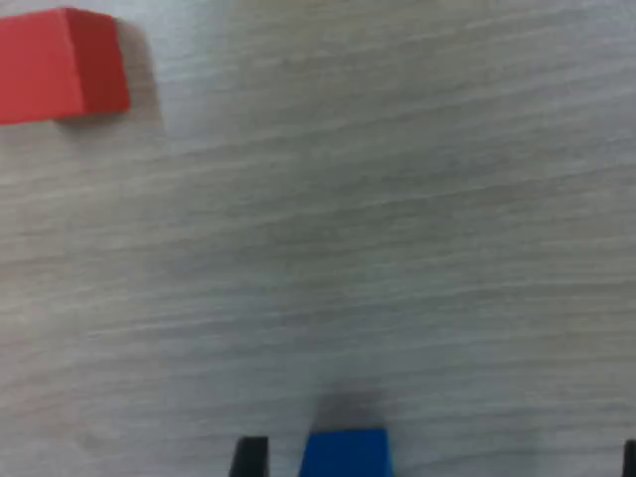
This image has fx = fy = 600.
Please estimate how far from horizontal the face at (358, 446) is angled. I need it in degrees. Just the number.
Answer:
89
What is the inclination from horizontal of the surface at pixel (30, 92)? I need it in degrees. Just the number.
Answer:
1
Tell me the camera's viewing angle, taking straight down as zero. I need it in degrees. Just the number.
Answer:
16
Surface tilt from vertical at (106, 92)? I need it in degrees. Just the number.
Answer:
3
